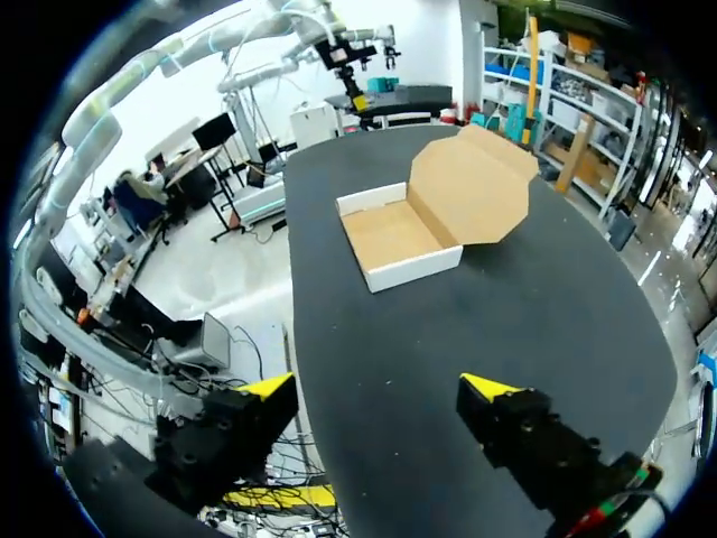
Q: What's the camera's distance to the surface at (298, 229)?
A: Approx. 0.44 meters.
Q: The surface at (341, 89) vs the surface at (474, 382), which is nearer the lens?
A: The surface at (474, 382).
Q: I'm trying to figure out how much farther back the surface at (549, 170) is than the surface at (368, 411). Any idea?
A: Approx. 1.56 meters.
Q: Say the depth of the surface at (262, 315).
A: Approx. 1.24 meters.
